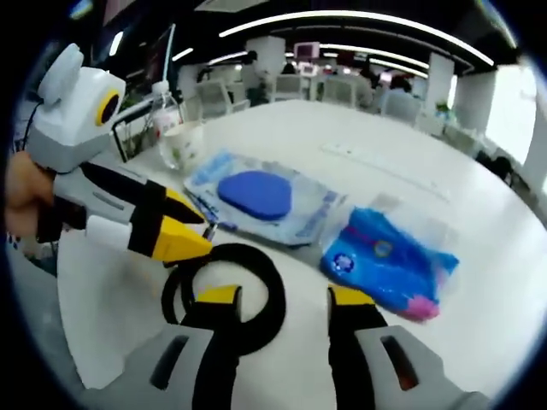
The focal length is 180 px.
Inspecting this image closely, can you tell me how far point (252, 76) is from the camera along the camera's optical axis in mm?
2672

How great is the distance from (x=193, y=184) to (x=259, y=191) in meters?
0.104

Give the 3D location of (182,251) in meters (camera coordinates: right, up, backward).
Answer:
(-0.070, -0.031, -0.113)

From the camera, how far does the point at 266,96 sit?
2.846m

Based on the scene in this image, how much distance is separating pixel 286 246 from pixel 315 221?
0.128 feet

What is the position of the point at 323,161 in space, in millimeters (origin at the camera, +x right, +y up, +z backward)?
(77, 84, -319)

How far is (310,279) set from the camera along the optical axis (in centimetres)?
15.5

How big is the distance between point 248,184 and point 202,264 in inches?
4.87

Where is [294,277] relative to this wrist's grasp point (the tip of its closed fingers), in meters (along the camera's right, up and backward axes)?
(0.000, -0.008, -0.030)

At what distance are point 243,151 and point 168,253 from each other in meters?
0.290

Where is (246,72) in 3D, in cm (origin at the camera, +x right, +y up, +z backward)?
(-64.7, 251.6, -262.6)

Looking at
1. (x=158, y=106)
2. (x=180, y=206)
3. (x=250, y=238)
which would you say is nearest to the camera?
(x=180, y=206)

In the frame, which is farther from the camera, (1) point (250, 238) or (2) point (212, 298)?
(1) point (250, 238)

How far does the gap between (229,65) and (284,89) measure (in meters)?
2.715

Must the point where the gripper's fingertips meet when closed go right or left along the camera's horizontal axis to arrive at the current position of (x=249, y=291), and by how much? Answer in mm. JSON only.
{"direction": "left", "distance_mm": 39}

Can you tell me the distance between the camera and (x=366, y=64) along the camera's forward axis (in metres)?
2.013

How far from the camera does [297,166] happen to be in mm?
304

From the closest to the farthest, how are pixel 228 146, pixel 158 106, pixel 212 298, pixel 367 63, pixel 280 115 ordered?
pixel 212 298, pixel 158 106, pixel 228 146, pixel 280 115, pixel 367 63

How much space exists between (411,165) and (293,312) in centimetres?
39.3

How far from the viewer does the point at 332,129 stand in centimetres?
47.3

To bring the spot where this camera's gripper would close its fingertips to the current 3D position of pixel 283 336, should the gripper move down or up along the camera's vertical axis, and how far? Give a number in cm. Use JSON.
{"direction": "down", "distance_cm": 4.5}

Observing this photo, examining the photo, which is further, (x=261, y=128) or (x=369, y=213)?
(x=261, y=128)

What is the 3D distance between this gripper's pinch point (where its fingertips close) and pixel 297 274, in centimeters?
3.3

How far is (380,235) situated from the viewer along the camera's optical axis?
14.9 centimetres

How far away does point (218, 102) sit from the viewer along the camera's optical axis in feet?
5.559

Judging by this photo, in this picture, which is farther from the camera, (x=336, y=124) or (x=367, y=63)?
(x=367, y=63)

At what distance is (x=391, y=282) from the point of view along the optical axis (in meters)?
0.134
